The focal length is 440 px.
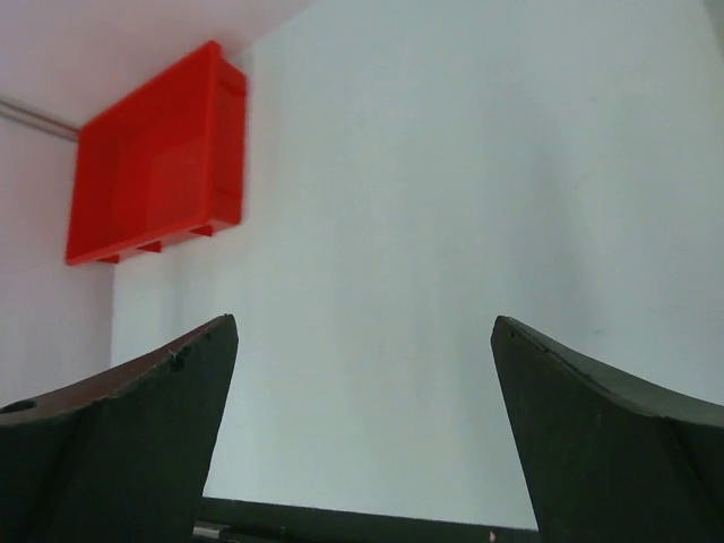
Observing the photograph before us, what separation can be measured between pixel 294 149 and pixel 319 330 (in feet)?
0.86

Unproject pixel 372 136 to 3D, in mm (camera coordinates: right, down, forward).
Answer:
(7, -173, 553)

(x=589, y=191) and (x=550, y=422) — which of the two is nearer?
(x=550, y=422)

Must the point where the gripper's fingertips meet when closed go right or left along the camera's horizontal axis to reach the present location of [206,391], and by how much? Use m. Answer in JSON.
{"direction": "left", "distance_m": 0.043}

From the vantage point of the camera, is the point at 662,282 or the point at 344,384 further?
the point at 344,384

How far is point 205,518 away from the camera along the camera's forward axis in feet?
2.07

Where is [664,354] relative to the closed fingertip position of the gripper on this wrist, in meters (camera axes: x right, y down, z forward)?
(0.239, 0.047, 0.201)

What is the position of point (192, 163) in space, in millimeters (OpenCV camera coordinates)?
(-303, -193, 766)

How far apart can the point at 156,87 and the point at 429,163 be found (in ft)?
1.84

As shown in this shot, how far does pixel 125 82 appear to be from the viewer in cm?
80.0

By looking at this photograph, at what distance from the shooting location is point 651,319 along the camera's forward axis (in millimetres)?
359

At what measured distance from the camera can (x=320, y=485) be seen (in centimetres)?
52.2

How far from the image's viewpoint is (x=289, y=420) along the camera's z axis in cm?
56.5

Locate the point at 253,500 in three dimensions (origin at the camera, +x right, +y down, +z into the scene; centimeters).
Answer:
(-15.0, 29.9, 58.0)

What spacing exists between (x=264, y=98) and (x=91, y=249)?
18.47 inches

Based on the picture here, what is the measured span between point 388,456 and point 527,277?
24.0 centimetres

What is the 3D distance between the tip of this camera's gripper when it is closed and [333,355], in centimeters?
40.0

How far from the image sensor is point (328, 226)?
0.57m

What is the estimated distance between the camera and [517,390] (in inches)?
5.10

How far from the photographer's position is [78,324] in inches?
32.58

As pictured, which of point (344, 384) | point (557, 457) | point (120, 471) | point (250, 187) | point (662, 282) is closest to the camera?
point (120, 471)

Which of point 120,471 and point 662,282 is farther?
point 662,282

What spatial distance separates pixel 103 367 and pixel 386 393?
64.3 centimetres

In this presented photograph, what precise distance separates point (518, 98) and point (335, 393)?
1.257ft

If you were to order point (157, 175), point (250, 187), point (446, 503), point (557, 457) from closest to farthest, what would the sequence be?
1. point (557, 457)
2. point (446, 503)
3. point (250, 187)
4. point (157, 175)

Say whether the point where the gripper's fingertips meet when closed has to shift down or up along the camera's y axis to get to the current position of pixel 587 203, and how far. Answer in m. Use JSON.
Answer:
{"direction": "up", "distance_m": 0.082}

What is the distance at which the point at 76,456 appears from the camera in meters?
0.07
